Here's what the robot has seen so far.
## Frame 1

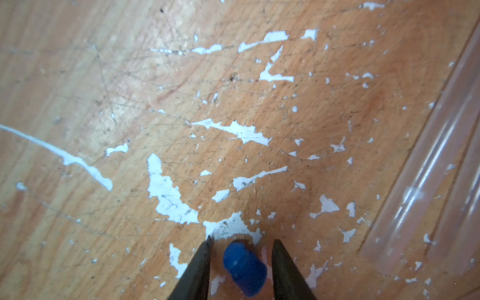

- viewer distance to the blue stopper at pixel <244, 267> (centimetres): 9
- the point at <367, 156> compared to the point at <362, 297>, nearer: point at <367, 156>
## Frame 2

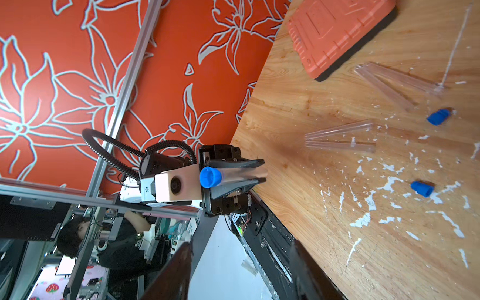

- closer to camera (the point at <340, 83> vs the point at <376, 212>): point at <376, 212>
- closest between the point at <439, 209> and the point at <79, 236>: point at <439, 209>
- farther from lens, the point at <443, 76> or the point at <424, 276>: point at <443, 76>
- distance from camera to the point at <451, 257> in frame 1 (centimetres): 12
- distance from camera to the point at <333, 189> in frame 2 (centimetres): 37
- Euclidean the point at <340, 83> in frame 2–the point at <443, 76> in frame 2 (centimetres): 17
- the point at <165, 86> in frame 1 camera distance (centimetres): 8
